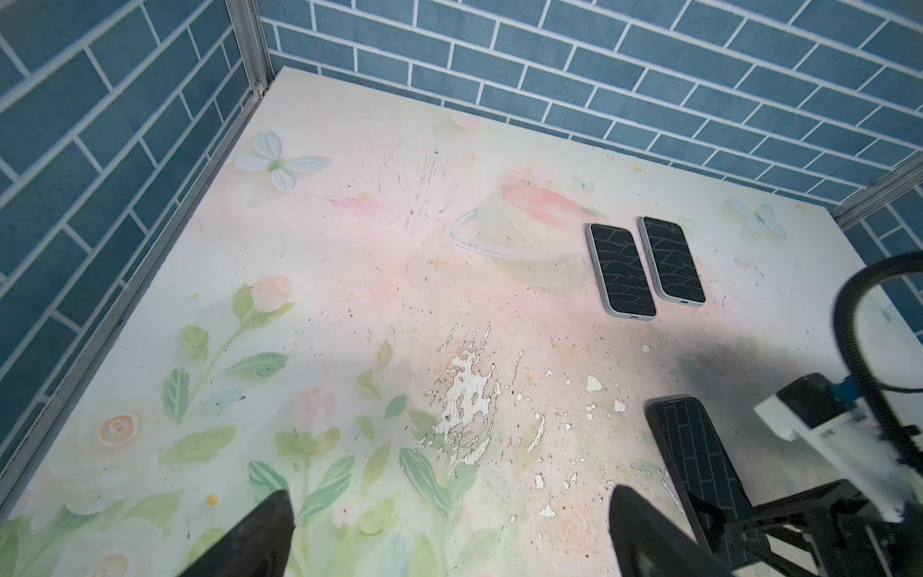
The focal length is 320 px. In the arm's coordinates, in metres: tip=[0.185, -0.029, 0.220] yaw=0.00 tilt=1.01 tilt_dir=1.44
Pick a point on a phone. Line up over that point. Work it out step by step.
Phone: at (626, 295)
Where the gripper would land: (390, 513)
Offset right in the picture ~ 0.295 m
Offset up in the picture ~ 0.237 m
Picture right, in the arm's axes = (cos(yaw), sin(yaw)) = (cos(0.00), sin(0.00)) = (1.000, 0.000)
Picture up, in the arm's axes = (-sin(yaw), cos(yaw)) = (0.000, 1.000)
Move = offset right * picture right + offset up * picture up = 0.295 * (1.000, 0.000) + 0.237 * (0.000, 1.000) = (0.295, 0.237) m
New position = tip + move = (0.185, -0.029) + (0.295, 0.237) = (0.480, 0.208) m
Distance to move = sqrt(0.295**2 + 0.237**2) = 0.378 m
Lined up before moving (within 0.02 m)? 0.378 >= 0.02, so no
